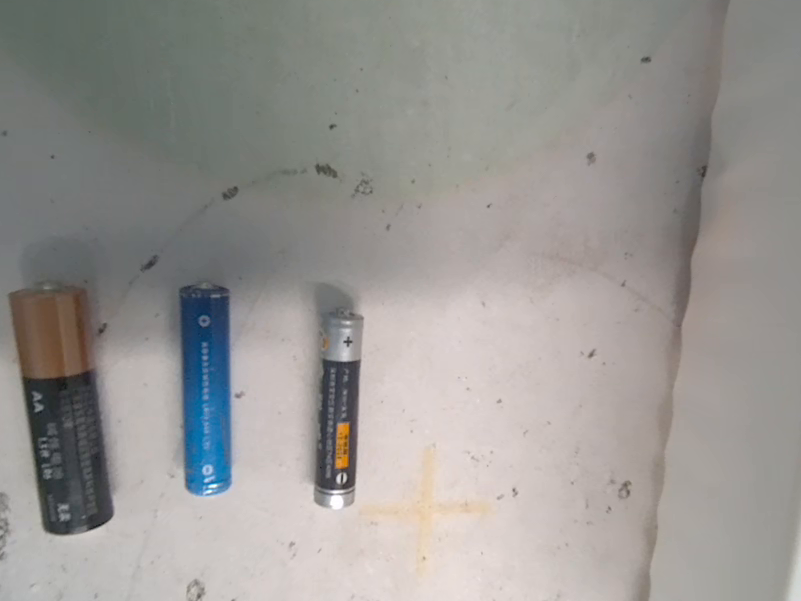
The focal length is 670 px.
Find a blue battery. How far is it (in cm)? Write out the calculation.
Position in the image: (200, 298)
Edge pixels: (203, 283), (210, 494)
Size in pixels = √((210 - 203)² + (494 - 283)²) = 211 px
Real size ≈ 4.4 cm
Distance = focal length × real size / size in pixels = 670 × 4.4 / 211 = 14.0 cm
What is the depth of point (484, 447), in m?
0.171
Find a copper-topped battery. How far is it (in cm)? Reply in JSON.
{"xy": [47, 306], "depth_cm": 13.3}
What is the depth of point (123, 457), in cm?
15.4
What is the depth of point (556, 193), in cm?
16.0
